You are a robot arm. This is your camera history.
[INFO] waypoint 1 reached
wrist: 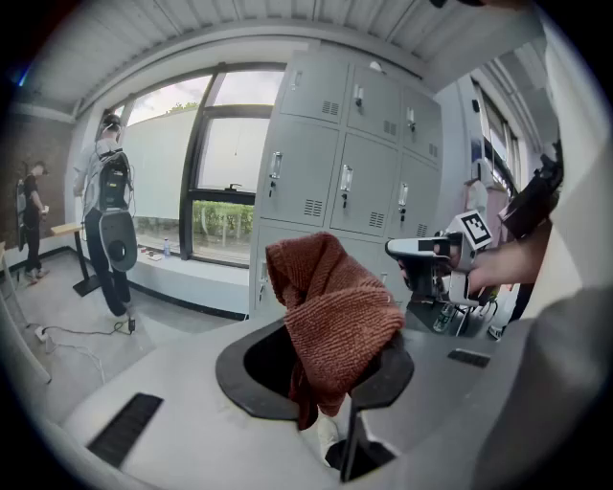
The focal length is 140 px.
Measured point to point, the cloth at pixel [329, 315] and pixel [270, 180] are 559 millimetres apart.
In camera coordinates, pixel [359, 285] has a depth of 76 millimetres.
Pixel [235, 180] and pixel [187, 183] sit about 515 millimetres from each other.
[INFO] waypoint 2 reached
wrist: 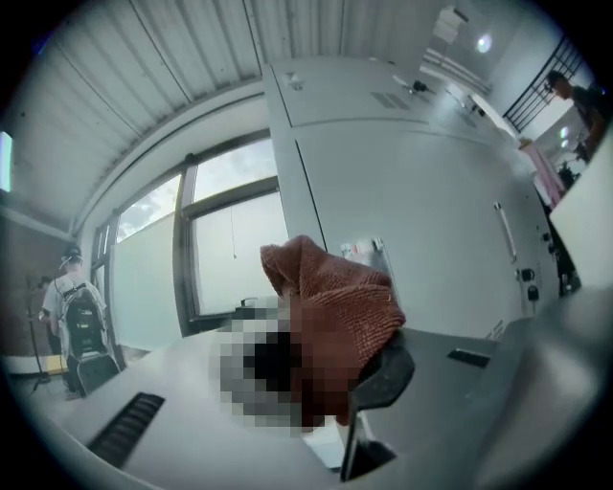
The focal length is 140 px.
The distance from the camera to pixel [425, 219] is 142 millimetres.
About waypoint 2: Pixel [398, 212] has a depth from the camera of 145 millimetres.
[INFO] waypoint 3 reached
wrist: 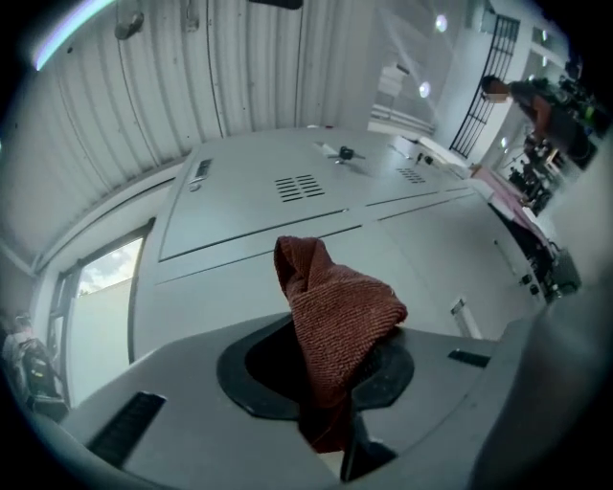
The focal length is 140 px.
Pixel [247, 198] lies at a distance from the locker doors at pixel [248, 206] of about 18 millimetres.
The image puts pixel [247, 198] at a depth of 201 millimetres.
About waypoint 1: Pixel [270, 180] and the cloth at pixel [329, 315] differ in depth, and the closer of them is the cloth at pixel [329, 315].
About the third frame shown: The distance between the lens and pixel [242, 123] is 1048 millimetres.
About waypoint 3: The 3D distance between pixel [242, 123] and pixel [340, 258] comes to 1586 millimetres.
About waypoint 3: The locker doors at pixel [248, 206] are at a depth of 192 millimetres.
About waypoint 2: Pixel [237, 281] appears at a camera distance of 987 millimetres.
